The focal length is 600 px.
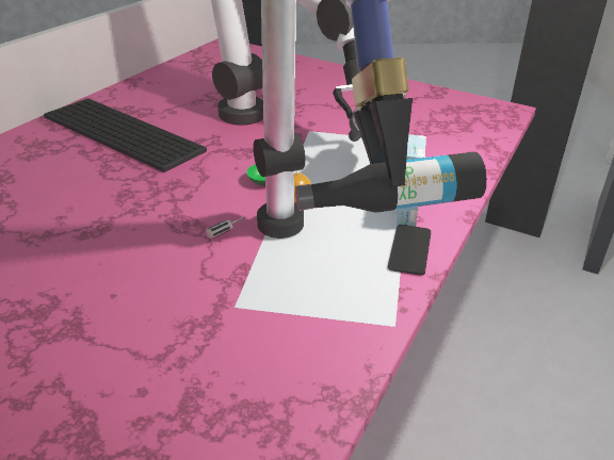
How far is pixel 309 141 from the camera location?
151.4 cm

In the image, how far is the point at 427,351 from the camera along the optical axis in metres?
1.98

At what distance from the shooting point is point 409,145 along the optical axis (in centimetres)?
115.7

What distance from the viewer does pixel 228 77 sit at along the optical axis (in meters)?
1.52

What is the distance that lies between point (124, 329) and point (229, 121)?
29.38 inches

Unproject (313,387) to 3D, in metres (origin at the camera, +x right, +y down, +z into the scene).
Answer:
(0.011, 0.230, 0.881)

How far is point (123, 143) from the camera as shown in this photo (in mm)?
1453

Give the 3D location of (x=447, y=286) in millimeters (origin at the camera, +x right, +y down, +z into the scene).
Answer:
(535, 218, 2246)

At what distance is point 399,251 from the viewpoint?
3.706ft

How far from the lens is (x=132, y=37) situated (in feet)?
5.88

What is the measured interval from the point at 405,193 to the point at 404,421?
1228 mm

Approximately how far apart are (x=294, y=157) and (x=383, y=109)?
17.35 inches

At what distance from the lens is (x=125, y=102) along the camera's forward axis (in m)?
1.68

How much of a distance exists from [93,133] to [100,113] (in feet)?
0.35

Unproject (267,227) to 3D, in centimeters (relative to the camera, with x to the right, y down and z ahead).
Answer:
(-7.5, -0.5, 116.6)

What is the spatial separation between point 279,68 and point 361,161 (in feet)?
1.61

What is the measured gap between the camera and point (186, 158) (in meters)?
1.41

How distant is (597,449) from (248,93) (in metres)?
1.40
